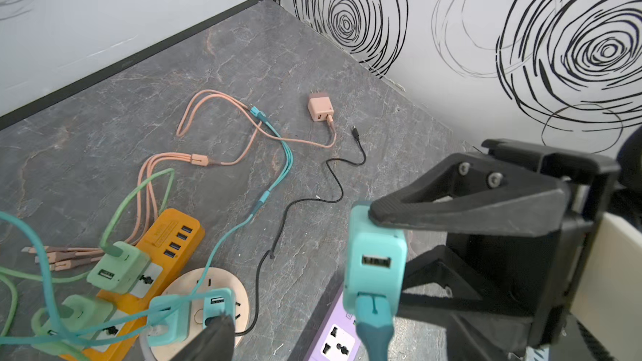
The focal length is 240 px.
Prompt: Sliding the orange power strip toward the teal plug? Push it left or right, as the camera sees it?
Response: Right.

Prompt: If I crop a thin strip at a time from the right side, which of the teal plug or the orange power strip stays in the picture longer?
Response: The orange power strip.

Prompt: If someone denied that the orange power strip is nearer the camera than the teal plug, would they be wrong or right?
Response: Right.

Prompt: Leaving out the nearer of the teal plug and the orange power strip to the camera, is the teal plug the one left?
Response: No.

